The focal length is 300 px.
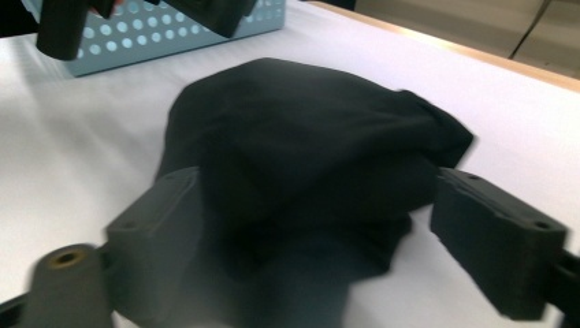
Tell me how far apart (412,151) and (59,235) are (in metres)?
0.187

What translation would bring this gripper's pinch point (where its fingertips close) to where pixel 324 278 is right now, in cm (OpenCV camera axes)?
(0.7, 4.4, 1.8)

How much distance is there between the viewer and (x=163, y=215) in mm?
70

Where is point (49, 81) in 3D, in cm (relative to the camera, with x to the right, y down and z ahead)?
(-23.2, -8.0, 28.6)

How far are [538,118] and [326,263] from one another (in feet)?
0.810

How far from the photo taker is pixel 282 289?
120mm

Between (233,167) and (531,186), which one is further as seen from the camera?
(531,186)

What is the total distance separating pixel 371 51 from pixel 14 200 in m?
0.359

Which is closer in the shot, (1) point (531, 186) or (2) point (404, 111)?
(2) point (404, 111)

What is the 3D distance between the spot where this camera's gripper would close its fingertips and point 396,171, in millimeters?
42

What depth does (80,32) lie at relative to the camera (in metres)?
0.198

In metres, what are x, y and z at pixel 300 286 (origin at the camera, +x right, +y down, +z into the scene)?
(0.005, 0.051, 0.123)

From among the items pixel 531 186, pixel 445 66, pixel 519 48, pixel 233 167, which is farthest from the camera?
pixel 519 48

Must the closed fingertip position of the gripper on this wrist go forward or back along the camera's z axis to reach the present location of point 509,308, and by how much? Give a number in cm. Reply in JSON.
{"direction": "back", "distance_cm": 4.3}

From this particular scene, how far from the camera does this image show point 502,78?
31.2cm

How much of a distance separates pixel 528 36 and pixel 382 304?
55.64 inches

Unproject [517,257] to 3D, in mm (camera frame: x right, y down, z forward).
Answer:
(50, 21, 65)

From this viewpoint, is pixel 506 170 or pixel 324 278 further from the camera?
pixel 506 170

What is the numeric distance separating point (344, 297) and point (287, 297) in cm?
3.3

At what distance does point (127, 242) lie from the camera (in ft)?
0.198

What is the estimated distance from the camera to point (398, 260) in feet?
0.501

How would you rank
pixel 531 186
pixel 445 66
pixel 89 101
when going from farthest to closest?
1. pixel 445 66
2. pixel 89 101
3. pixel 531 186

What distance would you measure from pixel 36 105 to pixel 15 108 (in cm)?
1.5

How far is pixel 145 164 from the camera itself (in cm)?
20.1

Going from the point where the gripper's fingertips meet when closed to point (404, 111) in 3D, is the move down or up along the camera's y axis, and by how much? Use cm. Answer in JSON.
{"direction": "up", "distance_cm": 3.4}

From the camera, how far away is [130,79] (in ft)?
0.956

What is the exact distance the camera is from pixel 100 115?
24.4cm
